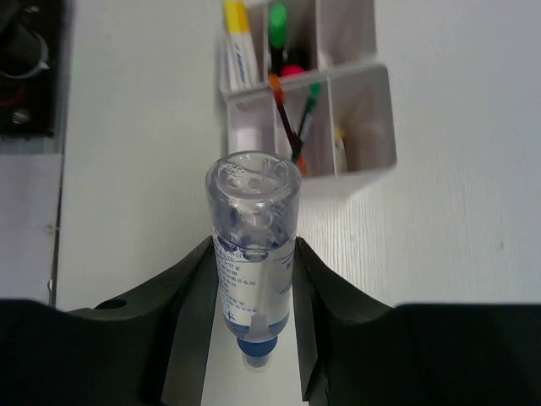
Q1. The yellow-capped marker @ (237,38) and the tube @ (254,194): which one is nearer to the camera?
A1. The tube

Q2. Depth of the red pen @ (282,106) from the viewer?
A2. 323 mm

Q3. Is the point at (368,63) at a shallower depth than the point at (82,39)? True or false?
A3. True

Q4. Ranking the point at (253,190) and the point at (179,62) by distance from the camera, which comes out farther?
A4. The point at (179,62)

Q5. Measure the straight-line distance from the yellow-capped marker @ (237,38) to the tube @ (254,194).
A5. 298 mm

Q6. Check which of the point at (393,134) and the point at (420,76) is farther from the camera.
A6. The point at (420,76)

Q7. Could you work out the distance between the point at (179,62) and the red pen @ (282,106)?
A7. 189 mm

